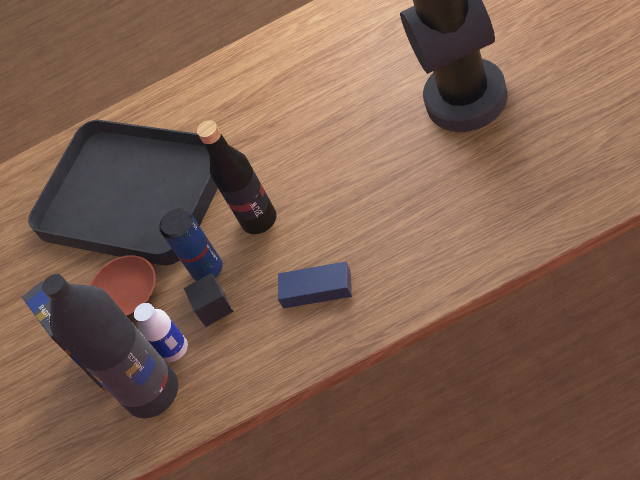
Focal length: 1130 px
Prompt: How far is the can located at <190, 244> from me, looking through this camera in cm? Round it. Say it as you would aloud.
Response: one hundred sixty-six centimetres

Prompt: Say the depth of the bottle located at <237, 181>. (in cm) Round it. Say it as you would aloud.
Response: one hundred sixty-six centimetres

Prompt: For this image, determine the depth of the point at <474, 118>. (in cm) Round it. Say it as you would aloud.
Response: one hundred seventy-four centimetres

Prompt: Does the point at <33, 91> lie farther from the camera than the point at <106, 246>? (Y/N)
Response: Y

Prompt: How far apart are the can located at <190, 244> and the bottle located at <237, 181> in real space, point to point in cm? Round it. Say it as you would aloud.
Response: twelve centimetres

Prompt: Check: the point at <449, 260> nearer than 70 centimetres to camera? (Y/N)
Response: N

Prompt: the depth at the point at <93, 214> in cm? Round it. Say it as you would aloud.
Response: one hundred eighty-nine centimetres

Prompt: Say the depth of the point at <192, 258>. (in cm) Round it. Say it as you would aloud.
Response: one hundred sixty-nine centimetres

